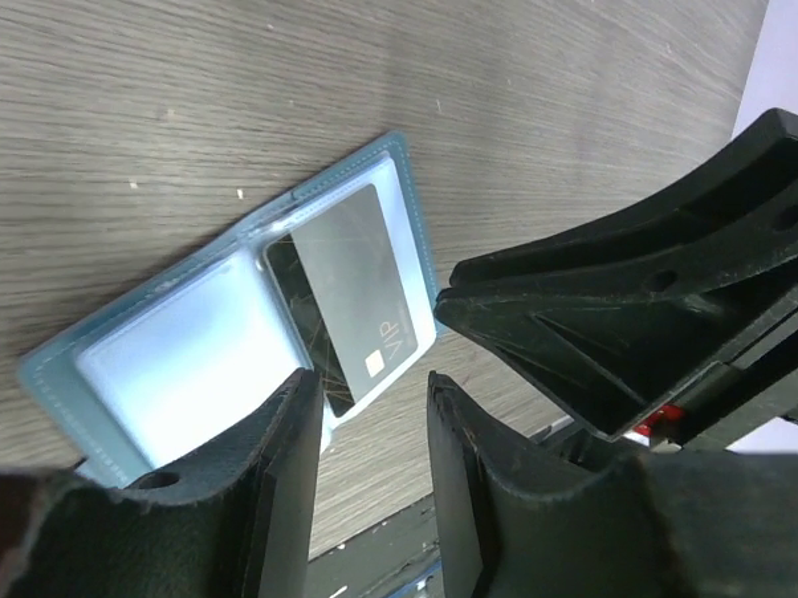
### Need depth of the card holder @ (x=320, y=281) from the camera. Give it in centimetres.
19.6 centimeters or so.

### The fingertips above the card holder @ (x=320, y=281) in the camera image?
No.

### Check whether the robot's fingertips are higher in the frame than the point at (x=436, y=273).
No.

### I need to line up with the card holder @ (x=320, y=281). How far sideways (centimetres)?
About 2.0 centimeters left.

